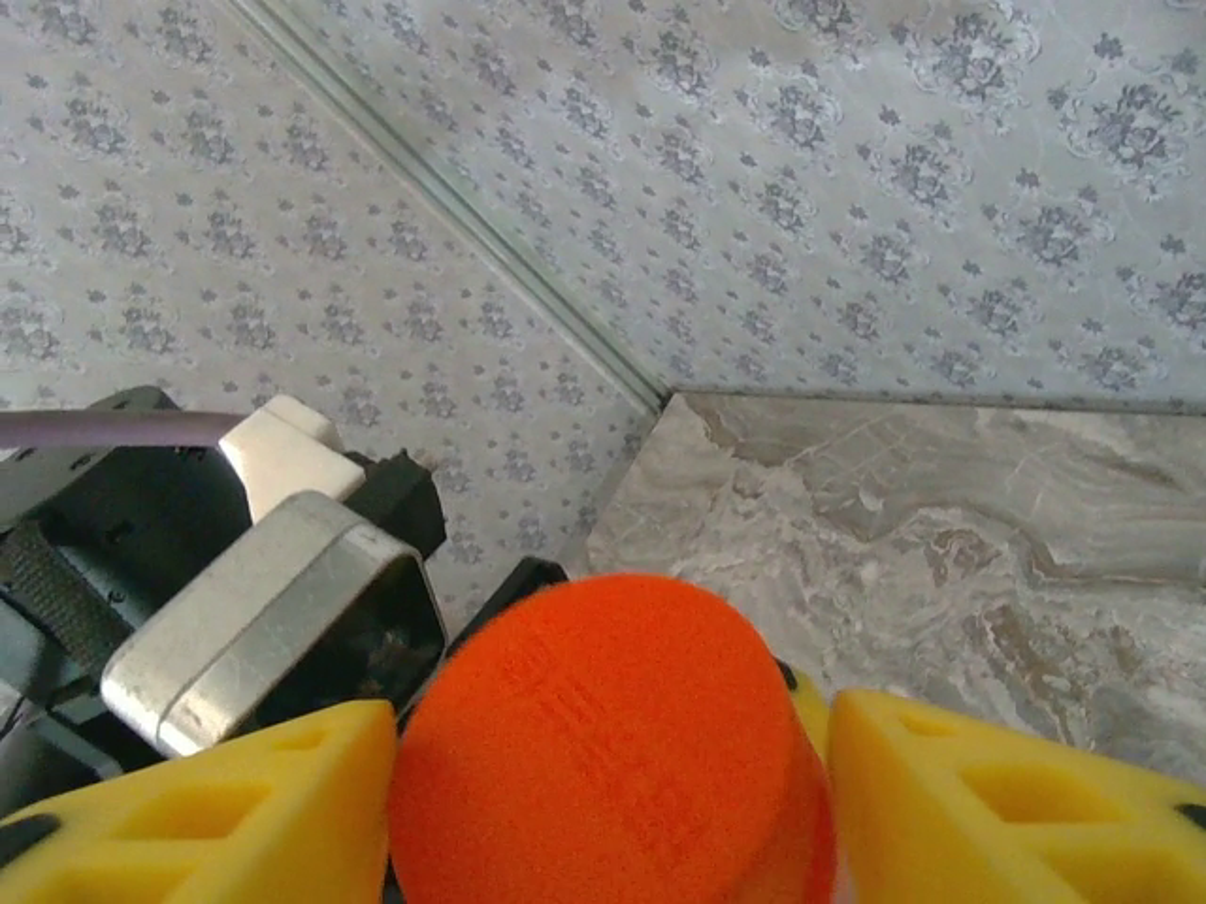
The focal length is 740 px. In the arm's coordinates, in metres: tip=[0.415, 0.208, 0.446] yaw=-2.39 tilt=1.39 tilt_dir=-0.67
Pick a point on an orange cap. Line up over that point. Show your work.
Orange cap: pixel (609, 752)
Going straight down, the gripper lands at: (613, 731)
Offset right in the image ≈ 0.005 m
Offset up in the image ≈ -0.008 m
Image right, in the arm's axes = (cos(yaw), sin(yaw)) = (cos(-2.39), sin(-2.39)) = (-0.731, -0.683)
Image up, in the arm's axes = (-sin(yaw), cos(yaw)) = (0.683, -0.731)
Move = offset right × image right + offset up × image up = 0.005 × (-0.731, -0.683) + (-0.008) × (0.683, -0.731) = (-0.009, 0.002) m
New position = tip + move = (0.415, 0.208) + (-0.009, 0.002) = (0.406, 0.210) m
Distance to move = √((-0.009)² + 0.002²) = 0.009 m
Lined up before moving (within 0.02 m)? 0.009 < 0.02, so yes
